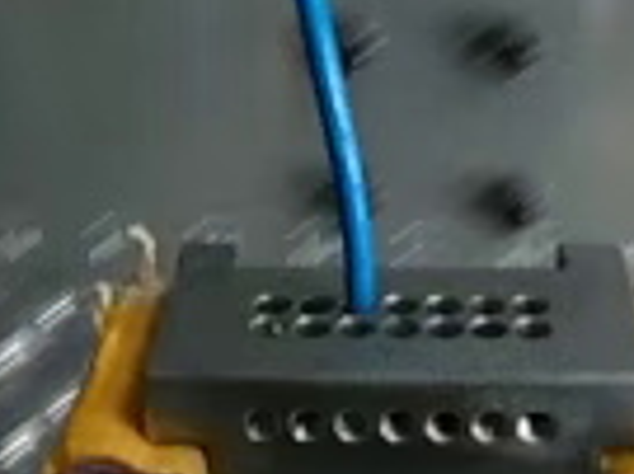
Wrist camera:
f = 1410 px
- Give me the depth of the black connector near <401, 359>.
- Along the camera's viewing axis, the black connector near <401, 359> is 11.4 cm out.
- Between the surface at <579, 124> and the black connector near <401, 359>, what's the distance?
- The real-world distance between the surface at <579, 124> and the black connector near <401, 359> is approximately 15.1 cm.
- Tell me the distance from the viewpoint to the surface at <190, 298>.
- The surface at <190, 298> lies at roughly 12.4 cm from the camera.
